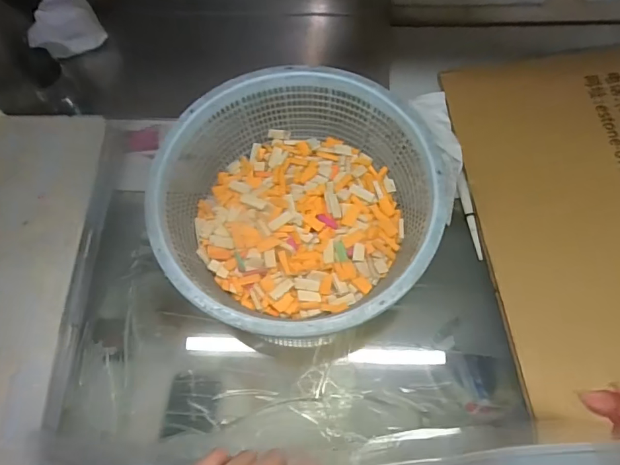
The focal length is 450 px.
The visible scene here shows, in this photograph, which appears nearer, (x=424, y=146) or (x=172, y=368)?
(x=424, y=146)

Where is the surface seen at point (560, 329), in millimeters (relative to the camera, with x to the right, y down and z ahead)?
(269, 105, 483)

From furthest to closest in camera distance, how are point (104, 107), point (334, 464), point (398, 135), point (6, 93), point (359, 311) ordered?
point (104, 107) → point (6, 93) → point (398, 135) → point (334, 464) → point (359, 311)

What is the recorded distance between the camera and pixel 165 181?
1.367 ft

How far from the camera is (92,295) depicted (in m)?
0.47

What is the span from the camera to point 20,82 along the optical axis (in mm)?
568

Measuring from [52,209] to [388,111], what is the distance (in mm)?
347

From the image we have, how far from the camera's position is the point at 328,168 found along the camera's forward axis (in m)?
0.48

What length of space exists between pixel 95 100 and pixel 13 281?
30.1 cm

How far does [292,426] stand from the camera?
41.7cm

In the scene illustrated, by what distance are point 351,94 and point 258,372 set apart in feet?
1.30

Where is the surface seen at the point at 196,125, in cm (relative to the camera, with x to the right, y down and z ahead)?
(-11.1, -10.4, 44.0)

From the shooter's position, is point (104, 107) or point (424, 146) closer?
point (424, 146)

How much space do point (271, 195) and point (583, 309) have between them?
0.35m

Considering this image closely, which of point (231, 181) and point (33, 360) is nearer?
point (33, 360)

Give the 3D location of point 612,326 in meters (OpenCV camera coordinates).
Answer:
(0.311, 0.097, 0.464)

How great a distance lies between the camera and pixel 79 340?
17.43 inches

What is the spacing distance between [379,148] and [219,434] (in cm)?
32.1

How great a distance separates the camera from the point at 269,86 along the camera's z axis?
1.483 feet

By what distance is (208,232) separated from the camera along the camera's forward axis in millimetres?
455

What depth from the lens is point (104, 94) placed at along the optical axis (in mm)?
618

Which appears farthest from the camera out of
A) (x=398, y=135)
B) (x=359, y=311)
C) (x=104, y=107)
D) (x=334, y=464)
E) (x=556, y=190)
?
(x=104, y=107)

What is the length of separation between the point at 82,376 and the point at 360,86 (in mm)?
395
